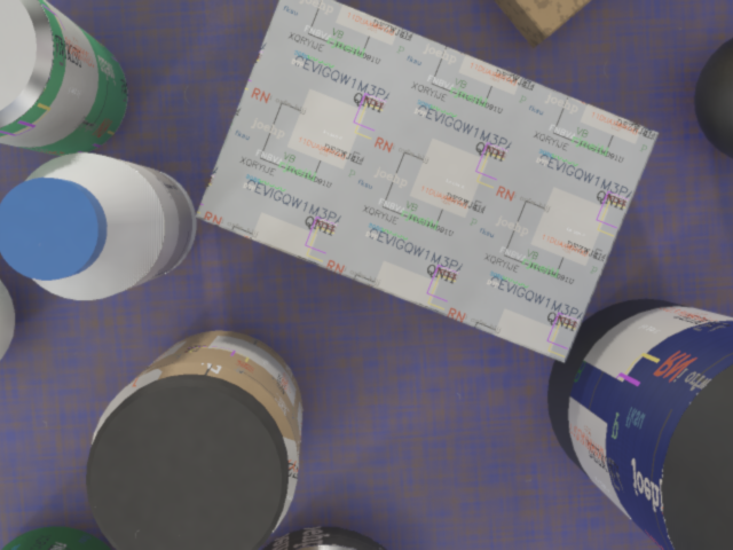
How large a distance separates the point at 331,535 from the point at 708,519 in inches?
8.21

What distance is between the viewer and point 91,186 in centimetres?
31.9

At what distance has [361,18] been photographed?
0.388 m

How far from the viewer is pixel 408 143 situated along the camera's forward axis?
15.43 inches

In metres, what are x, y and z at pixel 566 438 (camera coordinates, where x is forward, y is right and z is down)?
(0.438, 0.085, 0.069)

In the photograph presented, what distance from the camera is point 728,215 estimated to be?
1.523 feet

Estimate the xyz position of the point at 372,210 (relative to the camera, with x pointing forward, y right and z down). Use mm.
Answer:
(393, 2, -25)

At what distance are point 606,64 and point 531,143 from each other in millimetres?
88

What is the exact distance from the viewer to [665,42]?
18.05 inches

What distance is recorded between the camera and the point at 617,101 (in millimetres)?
459

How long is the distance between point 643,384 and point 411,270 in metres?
0.096

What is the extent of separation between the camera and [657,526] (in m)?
0.321

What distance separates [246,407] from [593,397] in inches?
5.44

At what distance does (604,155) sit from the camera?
396mm

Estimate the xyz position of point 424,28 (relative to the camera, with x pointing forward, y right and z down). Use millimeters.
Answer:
(453, 25, -108)

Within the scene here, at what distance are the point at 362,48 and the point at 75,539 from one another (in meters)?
0.241

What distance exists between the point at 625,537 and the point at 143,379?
0.243 metres

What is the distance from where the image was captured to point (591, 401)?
39.5 centimetres
